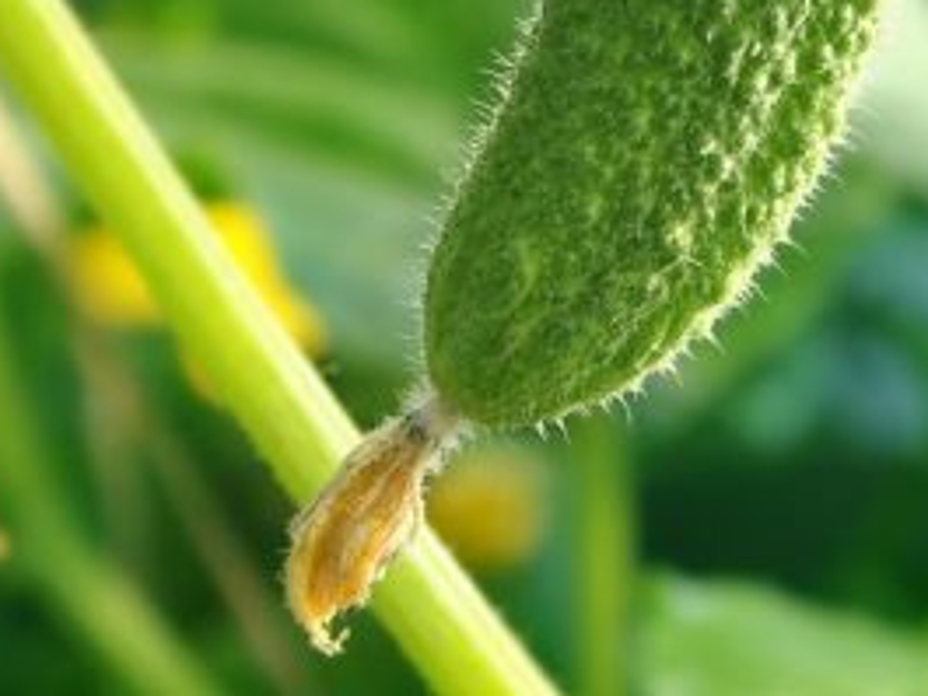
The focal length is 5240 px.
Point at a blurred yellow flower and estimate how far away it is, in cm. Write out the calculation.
Pixel: (134, 295)
Edges: (71, 267), (295, 288)
Size in pixels = √((295 − 71)² + (288 − 267)²) = 225 px
True size ≈ 2.8 cm
Depth = focal length × true size ÷ size in pixels = 5240 × 2.8 ÷ 225 = 65.2 cm
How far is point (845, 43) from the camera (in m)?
0.374
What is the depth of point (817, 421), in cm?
74.8
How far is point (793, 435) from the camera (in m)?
0.733
